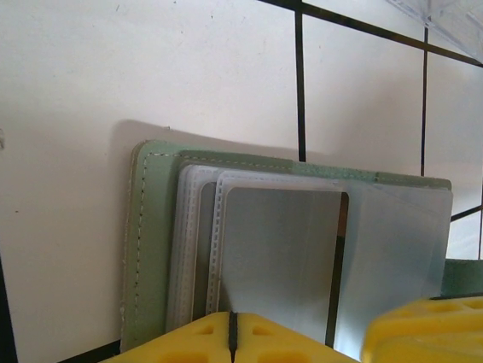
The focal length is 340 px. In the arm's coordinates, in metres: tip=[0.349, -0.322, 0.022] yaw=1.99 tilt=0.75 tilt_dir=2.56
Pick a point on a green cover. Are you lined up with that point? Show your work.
Green cover: pixel (158, 160)
Where the gripper would land if it went straight down: (202, 312)
Offset right in the image ≈ -0.018 m
Offset up in the image ≈ 0.046 m
Image right, in the arm's axes = (cos(yaw), sin(yaw)) = (cos(1.99), sin(1.99)) = (-0.407, 0.913)
Image up, in the arm's axes = (-sin(yaw), cos(yaw)) = (-0.913, -0.407)
Move = offset right * image right + offset up * image up = -0.018 * (-0.407, 0.913) + 0.046 * (-0.913, -0.407) = (-0.035, -0.035) m
New position = tip + move = (0.349, -0.322) + (-0.035, -0.035) = (0.314, -0.357) m
Length of the move = sqrt((-0.035)^2 + (-0.035)^2) = 0.049 m
Lined up (within 0.02 m)? 0.049 >= 0.02, so no
